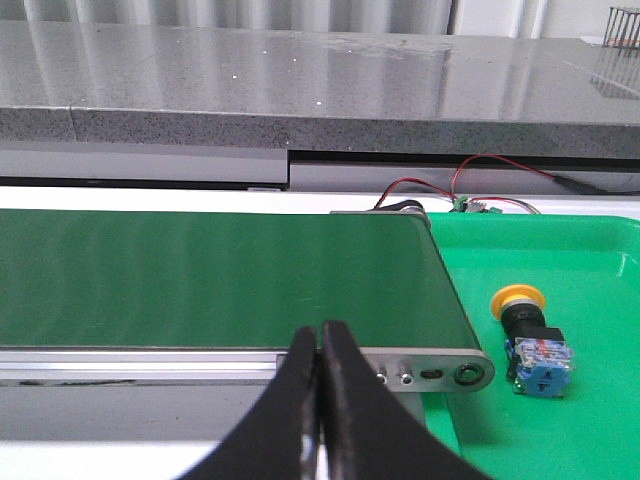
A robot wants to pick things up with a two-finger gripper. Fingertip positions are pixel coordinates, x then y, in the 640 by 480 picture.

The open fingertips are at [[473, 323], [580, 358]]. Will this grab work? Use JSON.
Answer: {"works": true}

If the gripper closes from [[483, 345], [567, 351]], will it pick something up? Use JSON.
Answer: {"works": true}

